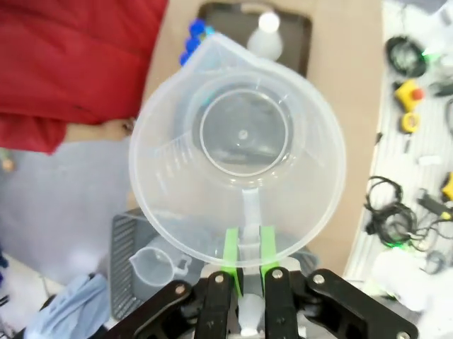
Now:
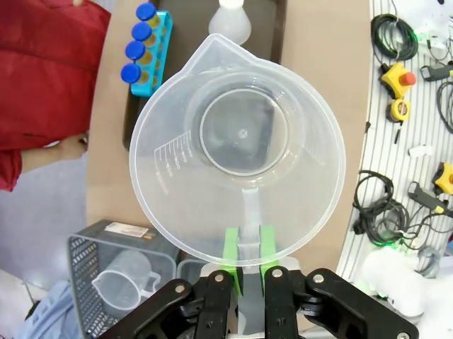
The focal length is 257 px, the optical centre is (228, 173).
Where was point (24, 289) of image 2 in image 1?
[41, 283]
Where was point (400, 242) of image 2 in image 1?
[408, 244]
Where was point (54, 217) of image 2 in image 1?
[79, 213]
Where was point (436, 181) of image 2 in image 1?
[443, 189]
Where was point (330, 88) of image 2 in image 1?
[347, 100]
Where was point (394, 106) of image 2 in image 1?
[404, 119]
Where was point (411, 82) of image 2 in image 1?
[420, 97]
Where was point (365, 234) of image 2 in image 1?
[376, 235]
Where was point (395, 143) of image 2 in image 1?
[405, 152]
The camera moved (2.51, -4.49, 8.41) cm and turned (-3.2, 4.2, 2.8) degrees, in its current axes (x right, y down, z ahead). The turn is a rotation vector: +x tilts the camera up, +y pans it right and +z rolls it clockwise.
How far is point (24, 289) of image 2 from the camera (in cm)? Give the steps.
In image 1: (41, 283)
Lens distortion: too large to triangulate
Depth ≈ 158.8 cm
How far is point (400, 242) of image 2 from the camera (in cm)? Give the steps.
In image 1: (408, 244)
Lens distortion: too large to triangulate
Depth ≈ 63.2 cm
